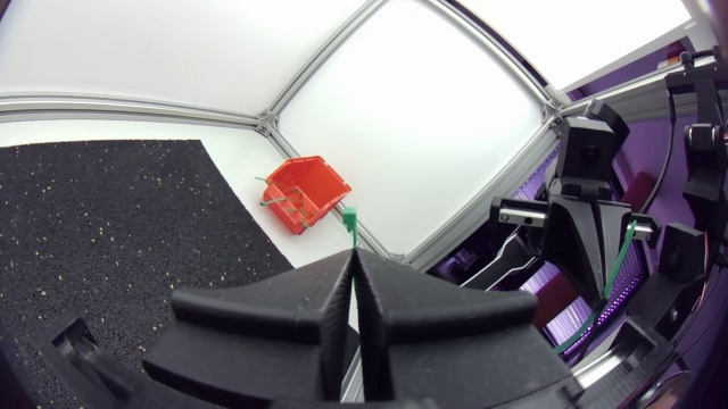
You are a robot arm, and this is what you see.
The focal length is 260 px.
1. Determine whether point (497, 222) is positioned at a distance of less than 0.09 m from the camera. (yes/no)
no
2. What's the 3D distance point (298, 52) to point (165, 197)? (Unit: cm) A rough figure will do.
about 62 cm
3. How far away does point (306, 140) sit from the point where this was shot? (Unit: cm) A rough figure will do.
about 89 cm
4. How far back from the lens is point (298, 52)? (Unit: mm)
about 758 mm
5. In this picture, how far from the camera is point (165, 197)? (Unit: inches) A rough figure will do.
about 14 in
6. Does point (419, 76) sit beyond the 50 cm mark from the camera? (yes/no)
yes
